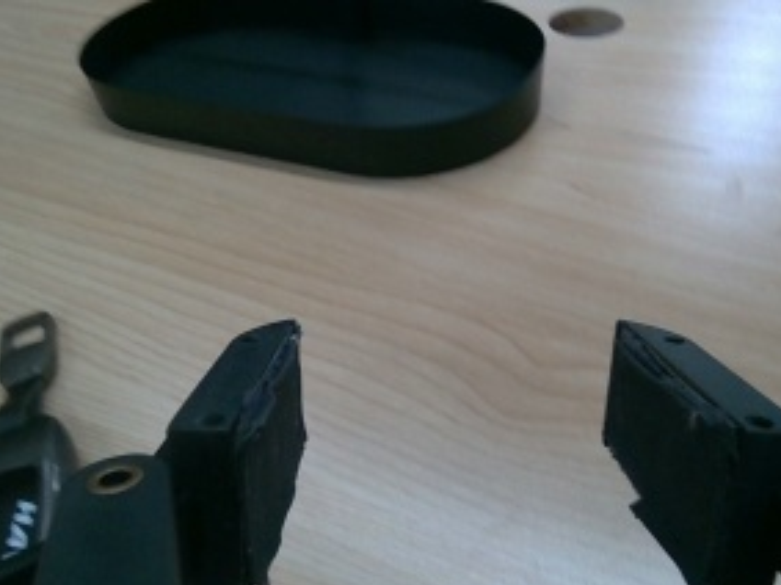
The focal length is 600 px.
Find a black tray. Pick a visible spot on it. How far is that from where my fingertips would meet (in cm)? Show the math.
Where the fingertips would meet: at (451, 376), depth ≈ 11.2 cm
Black tray: at (351, 86), depth ≈ 36.9 cm
Ahead = object depth - fingertip depth = 36.9 - 11.2 = 25.7 cm
Right of the fingertips ≈ -4.1 cm
Down from the fingertips ≈ -16.0 cm
Straight-line distance = sqrt(ahead^2 + right^2 + down^2) = sqrt(25.7^2 + (-4.1)^2 + (-16.0)^2) = 30.5 cm
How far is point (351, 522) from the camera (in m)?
0.189
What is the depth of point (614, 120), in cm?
32.3
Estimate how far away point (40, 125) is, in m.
0.376
